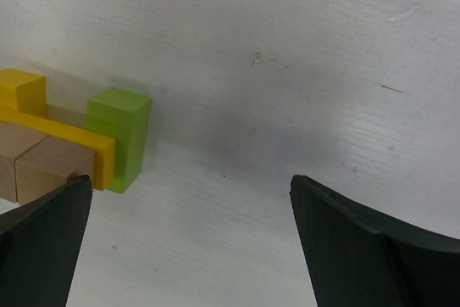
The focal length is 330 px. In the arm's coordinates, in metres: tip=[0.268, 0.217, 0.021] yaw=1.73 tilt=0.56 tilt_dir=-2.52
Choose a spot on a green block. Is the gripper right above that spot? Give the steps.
Green block: pixel (118, 113)
Spot straight below the gripper: (210, 145)
Offset right in the image ≈ -0.040 m
Offset up in the image ≈ 0.023 m
Image right, in the arm's axes = (cos(yaw), sin(yaw)) = (cos(1.73), sin(1.73)) = (-0.159, 0.987)
Image up, in the arm's axes = (-sin(yaw), cos(yaw)) = (-0.987, -0.159)
Move = offset right · image right + offset up · image up = -0.040 · (-0.159, 0.987) + 0.023 · (-0.987, -0.159) = (-0.016, -0.043) m
New position = tip + move = (0.268, 0.217) + (-0.016, -0.043) = (0.252, 0.174) m
Distance to move = √((-0.016)² + (-0.043)²) = 0.046 m
Lined up (within 0.02 m)? 0.046 ≥ 0.02, so no
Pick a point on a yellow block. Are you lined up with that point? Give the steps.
Yellow block: pixel (18, 90)
Spot straight below the gripper: (210, 145)
Offset right in the image ≈ -0.096 m
Offset up in the image ≈ 0.031 m
Image right, in the arm's axes = (cos(yaw), sin(yaw)) = (cos(1.73), sin(1.73)) = (-0.159, 0.987)
Image up, in the arm's axes = (-sin(yaw), cos(yaw)) = (-0.987, -0.159)
Move = offset right · image right + offset up · image up = -0.096 · (-0.159, 0.987) + 0.031 · (-0.987, -0.159) = (-0.015, -0.100) m
New position = tip + move = (0.268, 0.217) + (-0.015, -0.100) = (0.253, 0.117) m
Distance to move = √((-0.015)² + (-0.100)²) = 0.101 m
Lined up (within 0.02 m)? 0.101 ≥ 0.02, so no
